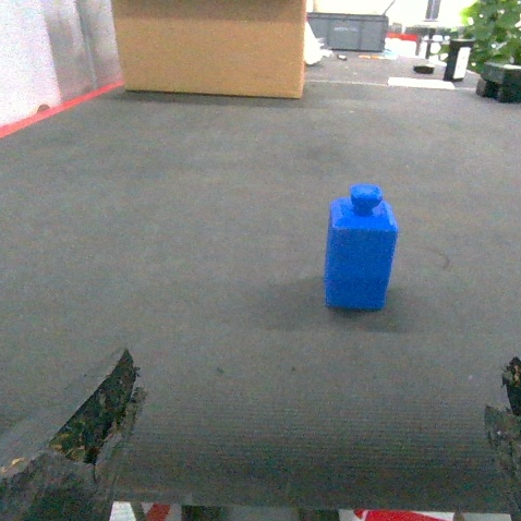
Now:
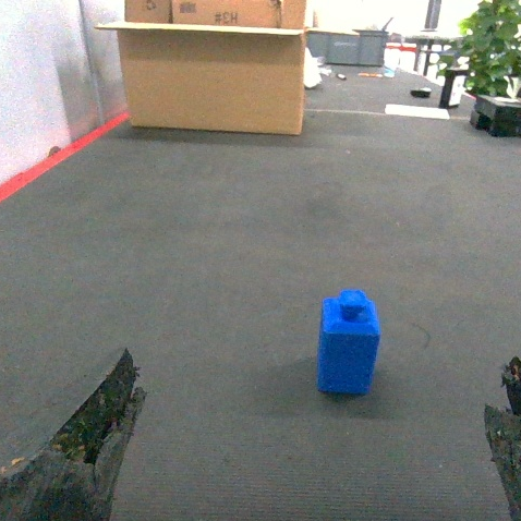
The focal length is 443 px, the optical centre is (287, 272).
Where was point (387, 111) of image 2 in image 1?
[390, 83]
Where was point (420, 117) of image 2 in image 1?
[424, 87]
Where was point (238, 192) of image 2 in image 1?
[235, 141]
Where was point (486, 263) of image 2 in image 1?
[504, 200]
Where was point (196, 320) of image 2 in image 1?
[188, 244]
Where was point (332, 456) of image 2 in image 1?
[344, 366]
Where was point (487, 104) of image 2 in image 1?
[495, 70]
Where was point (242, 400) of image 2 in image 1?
[239, 314]
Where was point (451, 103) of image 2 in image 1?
[456, 76]
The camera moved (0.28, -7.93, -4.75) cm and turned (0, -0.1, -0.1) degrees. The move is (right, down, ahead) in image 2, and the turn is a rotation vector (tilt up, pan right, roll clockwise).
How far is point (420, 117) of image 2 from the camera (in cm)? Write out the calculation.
Match in image 1: (424, 87)
Lens distortion: small
Without the rotation = (424, 87) rotated by (0, 0.1, 0.1) degrees = (425, 87)
Shift in y = 87 - 117 = -30 px
Pixels from centre = 87 - 272 = -185 px
Depth = (focal length · move down - pixels from centre · move ahead) / shift = (443 · (-7.93) - (-185) · (-4.75)) / (-30) = (-3512.99 - 878.75) / (-30) = -4391.74 / (-30) = 146.4 cm
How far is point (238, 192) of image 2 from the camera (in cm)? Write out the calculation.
Match in image 1: (235, 141)
Lens distortion: small
Without the rotation = (235, 141) rotated by (0, 0.1, 0.1) degrees = (236, 141)
Shift in y = 141 - 192 = -51 px
Pixels from centre = 141 - 272 = -131 px
Depth = (focal length · move down - pixels from centre · move ahead) / shift = (443 · (-7.93) - (-131) · (-4.75)) / (-51) = (-3512.99 - 622.25) / (-51) = -4135.24 / (-51) = 81.1 cm
